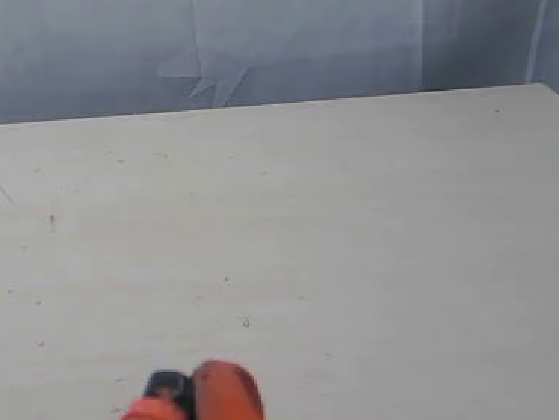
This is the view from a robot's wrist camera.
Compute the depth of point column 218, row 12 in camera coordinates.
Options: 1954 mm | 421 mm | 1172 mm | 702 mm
702 mm

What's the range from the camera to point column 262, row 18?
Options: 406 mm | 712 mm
712 mm

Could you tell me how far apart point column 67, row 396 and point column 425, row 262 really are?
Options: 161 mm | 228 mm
228 mm

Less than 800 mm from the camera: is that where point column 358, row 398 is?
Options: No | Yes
Yes

